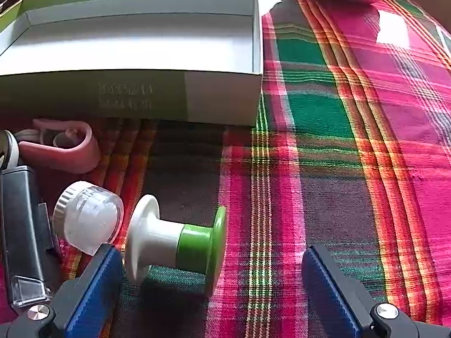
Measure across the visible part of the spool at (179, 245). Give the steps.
Actual span ~ 3.3 cm
Edges: (126, 236), (224, 253)
Apparent span = sqrt((224 - 126)**2 + (253 - 236)**2) = 99 px
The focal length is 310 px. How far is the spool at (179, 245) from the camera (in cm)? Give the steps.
Distance = focal length * actual span / apparent span = 310 * 3.3 / 99 = 10.3 cm
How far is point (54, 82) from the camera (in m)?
0.15
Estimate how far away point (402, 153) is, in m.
0.16
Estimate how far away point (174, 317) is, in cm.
10.8
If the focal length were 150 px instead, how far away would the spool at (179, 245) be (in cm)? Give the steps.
Distance = focal length * actual span / apparent span = 150 * 3.3 / 99 = 5.0 cm
